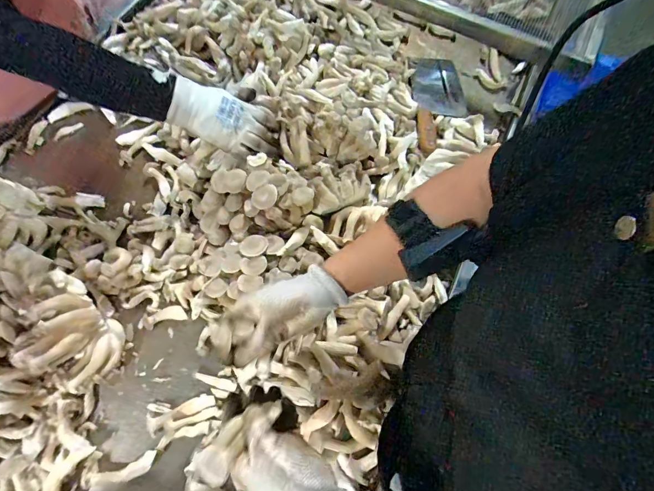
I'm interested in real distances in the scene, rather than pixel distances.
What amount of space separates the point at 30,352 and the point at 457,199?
20.92 inches

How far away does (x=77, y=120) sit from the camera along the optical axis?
28.75 inches

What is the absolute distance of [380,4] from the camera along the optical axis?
2.679 feet

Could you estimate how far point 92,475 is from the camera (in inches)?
19.74

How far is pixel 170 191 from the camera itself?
66.1cm

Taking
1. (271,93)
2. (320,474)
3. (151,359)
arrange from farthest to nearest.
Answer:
(271,93) → (151,359) → (320,474)

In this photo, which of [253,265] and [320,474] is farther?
[253,265]

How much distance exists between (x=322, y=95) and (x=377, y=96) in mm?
107

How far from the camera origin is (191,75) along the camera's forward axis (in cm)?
79.2

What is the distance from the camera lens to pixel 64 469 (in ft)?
1.620

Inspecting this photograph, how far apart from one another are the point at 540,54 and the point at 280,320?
0.767 meters

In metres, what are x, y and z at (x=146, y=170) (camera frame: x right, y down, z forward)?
(-0.320, -0.133, 0.668)

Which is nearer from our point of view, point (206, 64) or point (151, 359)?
point (151, 359)

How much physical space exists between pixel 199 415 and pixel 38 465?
21.6cm

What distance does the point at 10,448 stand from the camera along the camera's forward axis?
0.506 m

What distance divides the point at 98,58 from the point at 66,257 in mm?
301

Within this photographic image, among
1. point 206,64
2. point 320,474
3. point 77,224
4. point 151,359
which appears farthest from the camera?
point 206,64

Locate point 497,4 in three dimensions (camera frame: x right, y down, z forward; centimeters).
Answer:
(39.6, -55.7, 85.6)

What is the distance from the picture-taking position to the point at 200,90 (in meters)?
0.550

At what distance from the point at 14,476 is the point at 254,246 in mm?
413

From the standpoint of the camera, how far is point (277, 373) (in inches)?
20.70

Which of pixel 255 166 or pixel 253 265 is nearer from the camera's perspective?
pixel 253 265

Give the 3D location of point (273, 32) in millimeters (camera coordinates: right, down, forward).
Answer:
(-107, -431, 755)
